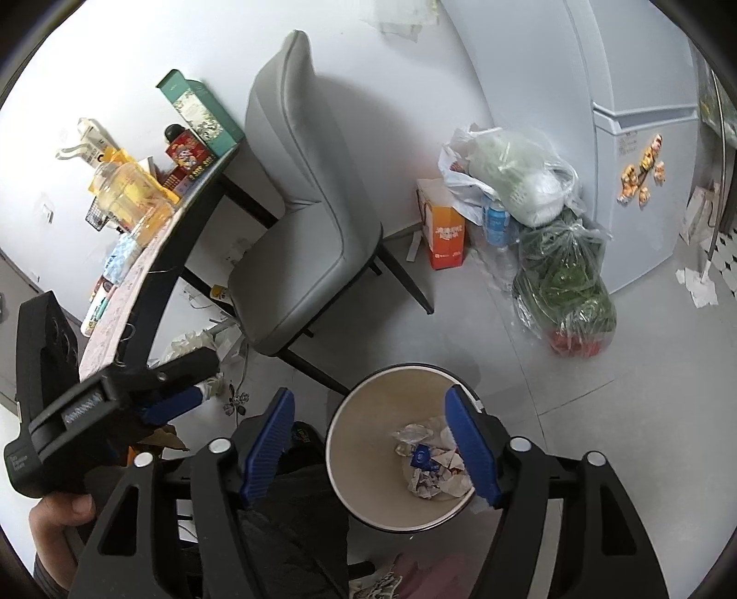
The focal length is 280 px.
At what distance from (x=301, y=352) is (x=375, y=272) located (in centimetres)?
44.3

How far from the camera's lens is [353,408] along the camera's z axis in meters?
0.434

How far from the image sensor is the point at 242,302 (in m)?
0.708

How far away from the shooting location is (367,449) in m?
0.472

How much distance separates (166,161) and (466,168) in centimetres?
100.0

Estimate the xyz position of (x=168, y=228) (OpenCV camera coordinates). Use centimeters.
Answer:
(-33.7, -14.7, 37.2)

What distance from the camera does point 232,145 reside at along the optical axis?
66.1 centimetres

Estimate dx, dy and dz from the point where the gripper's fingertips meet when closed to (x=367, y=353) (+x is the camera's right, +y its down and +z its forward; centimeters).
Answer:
(-0.7, 9.1, 84.4)

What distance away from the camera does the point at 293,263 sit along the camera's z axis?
0.670 meters

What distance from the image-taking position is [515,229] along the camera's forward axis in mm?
607

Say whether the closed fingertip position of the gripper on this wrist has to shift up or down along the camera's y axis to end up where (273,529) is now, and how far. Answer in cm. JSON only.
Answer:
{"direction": "down", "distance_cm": 22.2}

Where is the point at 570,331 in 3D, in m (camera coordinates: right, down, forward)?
(0.477, 0.037, 0.549)

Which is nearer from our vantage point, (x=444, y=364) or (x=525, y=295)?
(x=525, y=295)

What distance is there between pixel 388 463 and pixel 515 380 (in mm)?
428

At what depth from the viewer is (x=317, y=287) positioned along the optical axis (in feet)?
1.917

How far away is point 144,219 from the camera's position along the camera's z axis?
0.421 metres

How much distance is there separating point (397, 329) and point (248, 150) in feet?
2.565

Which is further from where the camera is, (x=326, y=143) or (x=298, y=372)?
(x=298, y=372)

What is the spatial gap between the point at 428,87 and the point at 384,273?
2.381 feet

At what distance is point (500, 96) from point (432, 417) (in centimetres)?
85.0

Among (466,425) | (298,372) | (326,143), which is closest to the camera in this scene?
(466,425)

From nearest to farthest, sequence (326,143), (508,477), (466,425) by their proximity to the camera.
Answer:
1. (508,477)
2. (466,425)
3. (326,143)

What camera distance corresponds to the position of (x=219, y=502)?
0.050 metres

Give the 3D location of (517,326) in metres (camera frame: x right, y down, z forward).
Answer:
(0.447, 0.032, 0.774)

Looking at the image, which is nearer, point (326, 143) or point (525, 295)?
point (326, 143)

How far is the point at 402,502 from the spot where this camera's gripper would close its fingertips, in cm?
42.6

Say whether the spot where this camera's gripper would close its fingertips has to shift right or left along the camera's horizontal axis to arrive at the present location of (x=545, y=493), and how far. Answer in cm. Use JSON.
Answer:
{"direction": "right", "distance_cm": 4.3}
